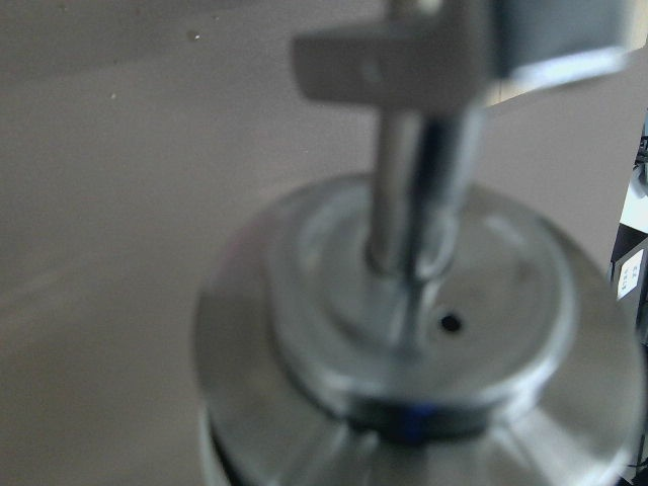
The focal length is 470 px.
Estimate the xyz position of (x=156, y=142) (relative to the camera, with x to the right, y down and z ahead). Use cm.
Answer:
(-9.1, -5.4, 25.4)

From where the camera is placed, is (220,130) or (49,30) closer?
(49,30)

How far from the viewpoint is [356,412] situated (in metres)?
0.139

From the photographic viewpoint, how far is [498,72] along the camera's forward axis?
0.102 meters

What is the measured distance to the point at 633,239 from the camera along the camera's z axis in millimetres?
686

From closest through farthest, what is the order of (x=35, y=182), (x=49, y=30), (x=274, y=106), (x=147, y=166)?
(x=49, y=30) → (x=35, y=182) → (x=147, y=166) → (x=274, y=106)

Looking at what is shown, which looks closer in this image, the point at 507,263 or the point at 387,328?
the point at 387,328

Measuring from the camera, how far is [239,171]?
285 millimetres

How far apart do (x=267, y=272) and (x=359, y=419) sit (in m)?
0.062

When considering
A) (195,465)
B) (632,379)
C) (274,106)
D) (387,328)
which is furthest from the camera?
(195,465)

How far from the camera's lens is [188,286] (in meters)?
0.302

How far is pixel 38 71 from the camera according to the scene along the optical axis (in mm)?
215

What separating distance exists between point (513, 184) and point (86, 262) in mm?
350

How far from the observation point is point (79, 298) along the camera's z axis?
0.269 m

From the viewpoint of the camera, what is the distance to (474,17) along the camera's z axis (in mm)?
103

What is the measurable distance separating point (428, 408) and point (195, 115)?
0.649 ft

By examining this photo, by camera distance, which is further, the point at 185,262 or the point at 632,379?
the point at 185,262

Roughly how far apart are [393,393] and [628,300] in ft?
2.573

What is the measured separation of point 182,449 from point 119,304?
14.4 cm

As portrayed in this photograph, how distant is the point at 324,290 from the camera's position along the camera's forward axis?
0.529 ft

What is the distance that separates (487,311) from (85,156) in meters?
0.206

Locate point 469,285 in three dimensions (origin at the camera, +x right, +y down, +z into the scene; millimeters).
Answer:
(51, 15, 166)

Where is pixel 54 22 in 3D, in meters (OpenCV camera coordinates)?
(-0.122, -0.098, 0.209)
